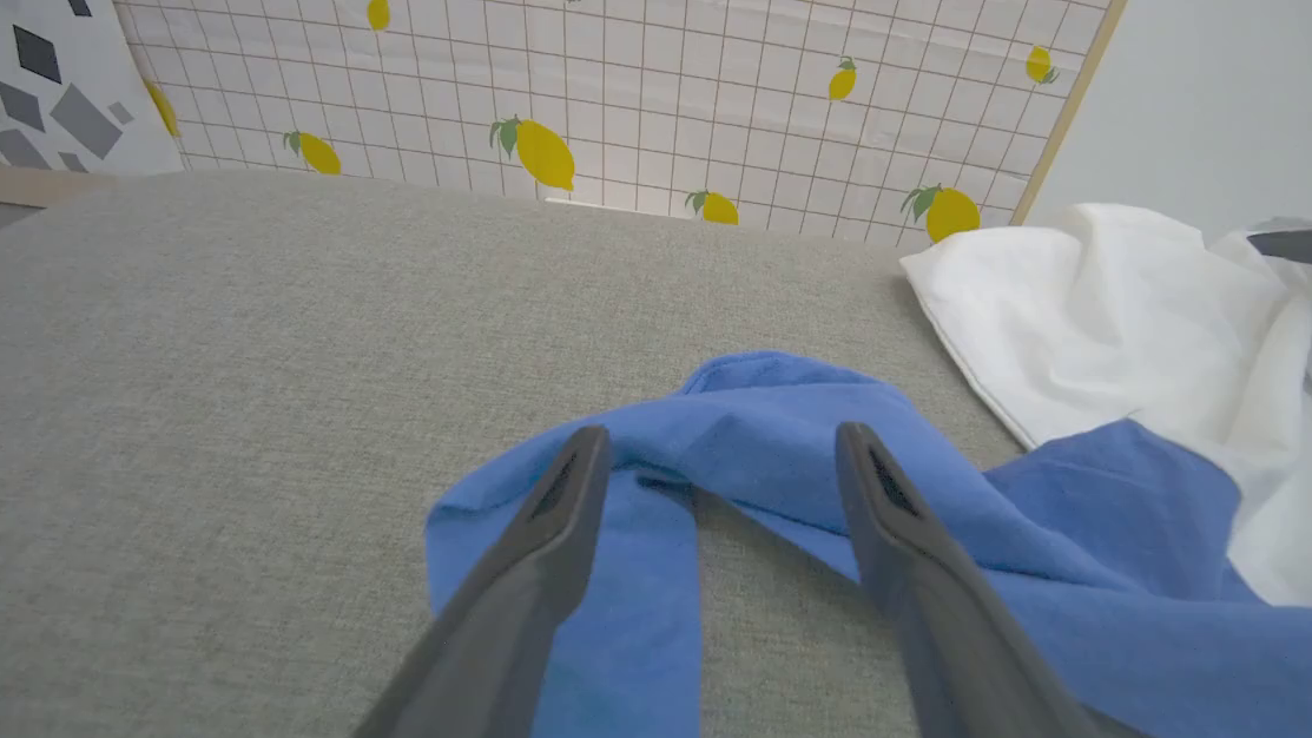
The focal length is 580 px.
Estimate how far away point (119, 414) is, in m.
0.177
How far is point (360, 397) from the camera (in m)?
0.191
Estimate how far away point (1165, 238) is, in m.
0.269
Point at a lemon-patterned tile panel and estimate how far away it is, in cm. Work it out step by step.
Location: (657, 93)
Endpoints: (179, 122), (1066, 122)
Apparent span = 1066 - 179 = 887 px
True span ~ 122.7 cm
Distance from the camera = focal length * true span / apparent span = 580 * 122.7 / 887 = 80.2 cm
